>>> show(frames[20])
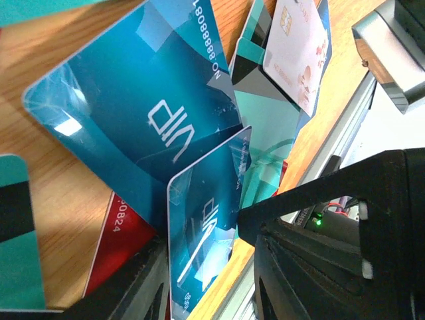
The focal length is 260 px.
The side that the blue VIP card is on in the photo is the left.
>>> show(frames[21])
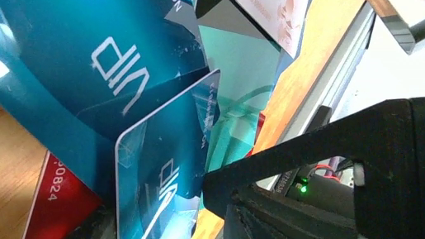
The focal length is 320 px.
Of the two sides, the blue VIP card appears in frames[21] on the left.
